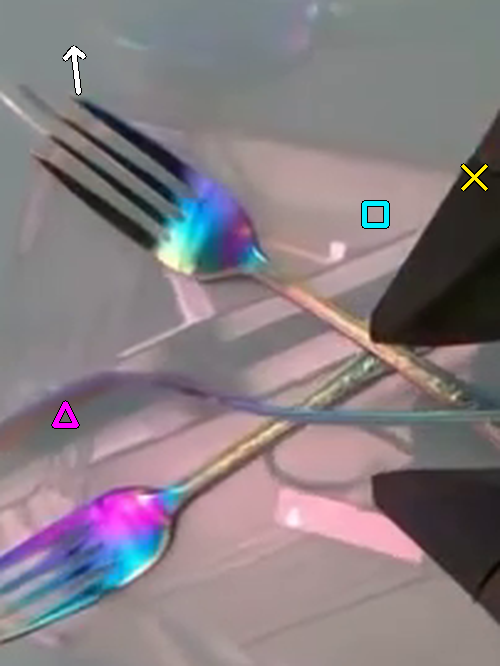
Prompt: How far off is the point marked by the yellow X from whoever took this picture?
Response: ~0.078 meters

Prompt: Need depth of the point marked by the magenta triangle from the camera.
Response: ~0.224 meters

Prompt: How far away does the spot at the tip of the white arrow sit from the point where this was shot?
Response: ~0.240 meters

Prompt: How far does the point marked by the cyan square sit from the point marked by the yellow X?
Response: ~0.132 meters

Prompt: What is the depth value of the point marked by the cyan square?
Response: ~0.209 meters

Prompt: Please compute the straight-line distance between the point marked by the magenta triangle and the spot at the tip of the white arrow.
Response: ~0.100 meters

